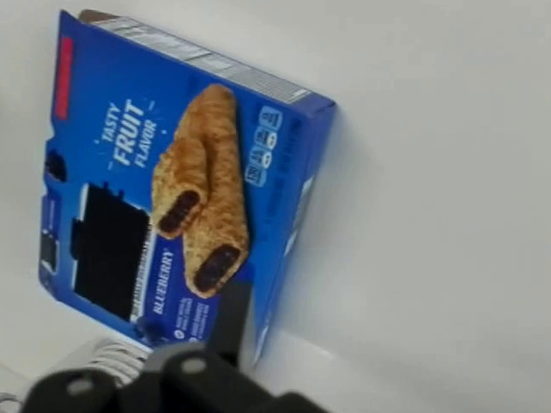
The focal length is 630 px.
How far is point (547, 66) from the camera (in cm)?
30.5
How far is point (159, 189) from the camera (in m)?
0.35
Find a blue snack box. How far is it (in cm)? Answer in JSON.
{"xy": [178, 185], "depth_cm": 34.2}
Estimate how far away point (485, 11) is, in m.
0.31
